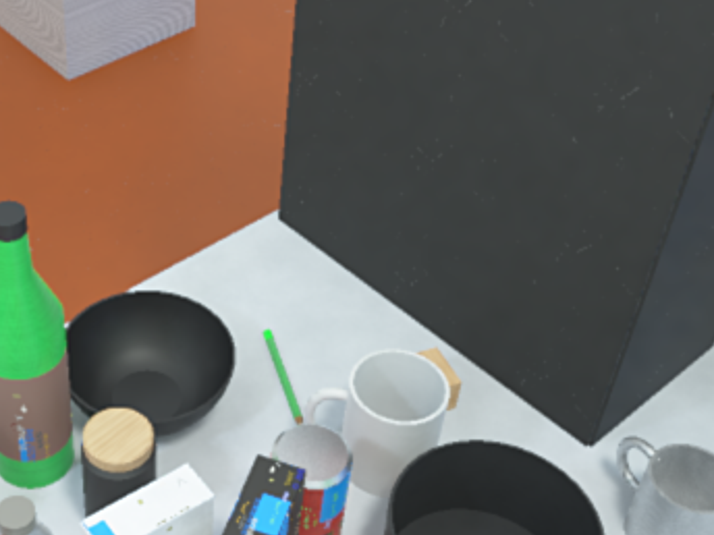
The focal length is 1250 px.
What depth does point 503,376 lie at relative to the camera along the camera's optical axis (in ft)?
4.146

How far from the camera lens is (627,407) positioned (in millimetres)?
1239

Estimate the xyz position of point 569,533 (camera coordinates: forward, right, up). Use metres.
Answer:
(1.097, 0.175, -0.223)

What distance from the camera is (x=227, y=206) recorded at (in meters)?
2.735

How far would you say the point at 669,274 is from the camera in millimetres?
1103

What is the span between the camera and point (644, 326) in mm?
1134

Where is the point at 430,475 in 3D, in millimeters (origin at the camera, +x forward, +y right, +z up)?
(1102, 61, -179)

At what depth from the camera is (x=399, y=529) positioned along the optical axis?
1122 millimetres

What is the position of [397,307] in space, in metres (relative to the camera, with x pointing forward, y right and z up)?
(1.334, 0.041, -0.042)

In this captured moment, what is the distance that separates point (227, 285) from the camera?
1332mm

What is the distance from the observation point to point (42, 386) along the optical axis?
1.027m

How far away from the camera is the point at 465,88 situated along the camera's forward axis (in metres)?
1.117
